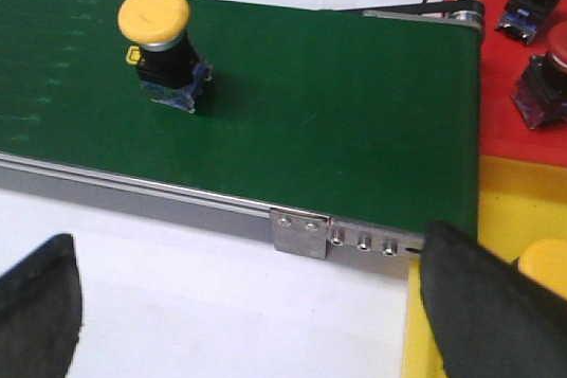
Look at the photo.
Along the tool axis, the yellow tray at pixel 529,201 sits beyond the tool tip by 21.3 centimeters.
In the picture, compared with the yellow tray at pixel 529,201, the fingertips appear lower.
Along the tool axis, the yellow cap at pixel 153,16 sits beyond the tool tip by 17.4 centimeters.
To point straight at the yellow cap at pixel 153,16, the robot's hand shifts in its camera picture up.
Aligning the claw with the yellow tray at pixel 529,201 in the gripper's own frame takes 18.4 centimeters to the right and 9.9 centimeters down.
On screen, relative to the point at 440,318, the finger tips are higher.
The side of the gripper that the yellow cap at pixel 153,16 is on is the left.
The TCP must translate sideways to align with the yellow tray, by 18.4 centimeters to the right.
